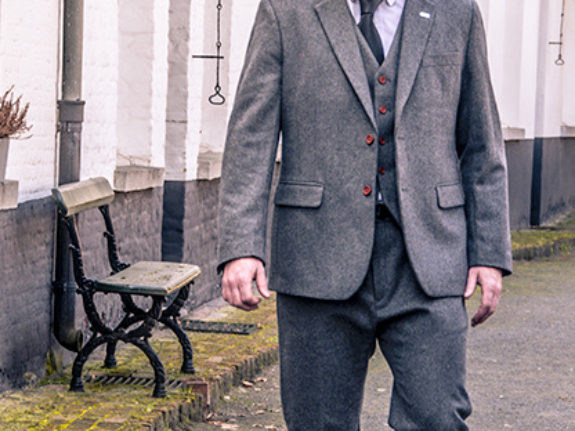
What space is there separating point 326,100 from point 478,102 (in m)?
0.42

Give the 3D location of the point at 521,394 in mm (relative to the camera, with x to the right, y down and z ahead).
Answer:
(1232, 942, 10082)

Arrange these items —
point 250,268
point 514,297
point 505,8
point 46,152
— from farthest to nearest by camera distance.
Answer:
point 505,8
point 514,297
point 46,152
point 250,268

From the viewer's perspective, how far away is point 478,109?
5.13 meters

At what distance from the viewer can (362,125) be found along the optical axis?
5013 mm

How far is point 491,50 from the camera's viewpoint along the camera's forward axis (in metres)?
21.7

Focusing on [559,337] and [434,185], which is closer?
[434,185]

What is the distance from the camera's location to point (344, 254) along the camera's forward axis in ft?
16.3

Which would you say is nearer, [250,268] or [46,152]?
[250,268]

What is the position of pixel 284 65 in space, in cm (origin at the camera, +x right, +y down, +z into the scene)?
(-1, -40, 510)

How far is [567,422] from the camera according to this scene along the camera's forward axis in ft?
30.2

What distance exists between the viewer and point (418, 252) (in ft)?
16.3

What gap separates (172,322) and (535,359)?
2.83 meters

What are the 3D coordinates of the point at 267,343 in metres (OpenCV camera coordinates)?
(-0.11, 0.73, 11.02)

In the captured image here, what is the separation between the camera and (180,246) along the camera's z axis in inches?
479

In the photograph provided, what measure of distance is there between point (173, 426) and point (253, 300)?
3.60 metres

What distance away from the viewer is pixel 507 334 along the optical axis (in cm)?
1254

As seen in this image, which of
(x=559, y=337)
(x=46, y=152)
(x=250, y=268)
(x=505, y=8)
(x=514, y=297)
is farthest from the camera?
(x=505, y=8)

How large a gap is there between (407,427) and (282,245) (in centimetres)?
58

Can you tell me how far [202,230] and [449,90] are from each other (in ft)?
25.3

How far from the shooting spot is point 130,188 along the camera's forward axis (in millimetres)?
10812

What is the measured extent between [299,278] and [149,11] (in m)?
6.56

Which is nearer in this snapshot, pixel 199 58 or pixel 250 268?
pixel 250 268
